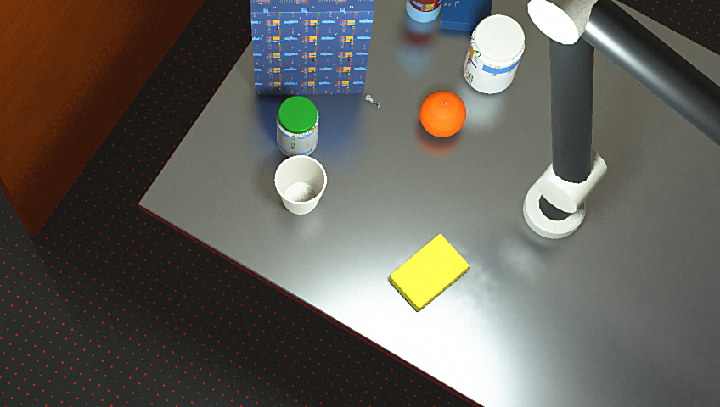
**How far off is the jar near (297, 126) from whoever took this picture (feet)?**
7.2 ft

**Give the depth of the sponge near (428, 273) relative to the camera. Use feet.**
7.3 ft

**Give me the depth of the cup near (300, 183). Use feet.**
7.5 ft

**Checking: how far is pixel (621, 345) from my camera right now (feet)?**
7.3 ft

